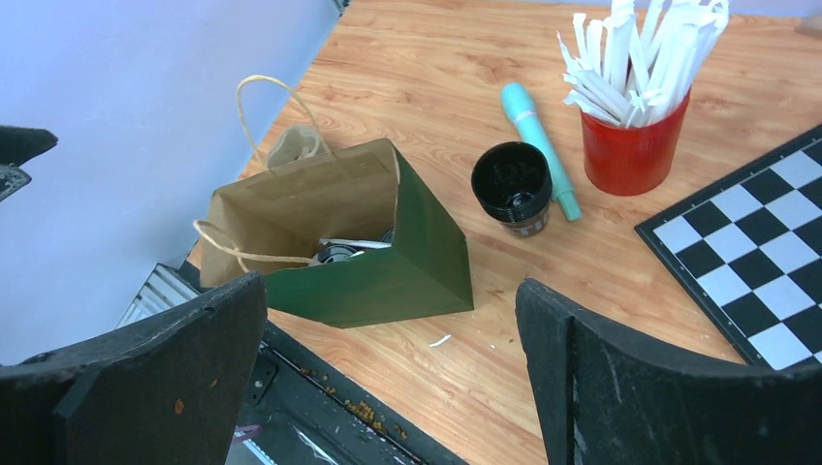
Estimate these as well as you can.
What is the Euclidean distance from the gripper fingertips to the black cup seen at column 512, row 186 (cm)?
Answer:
43.8 cm
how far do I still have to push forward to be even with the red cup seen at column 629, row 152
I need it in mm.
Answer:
276 mm
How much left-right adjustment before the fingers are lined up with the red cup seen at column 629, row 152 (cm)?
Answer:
25.0 cm to the right
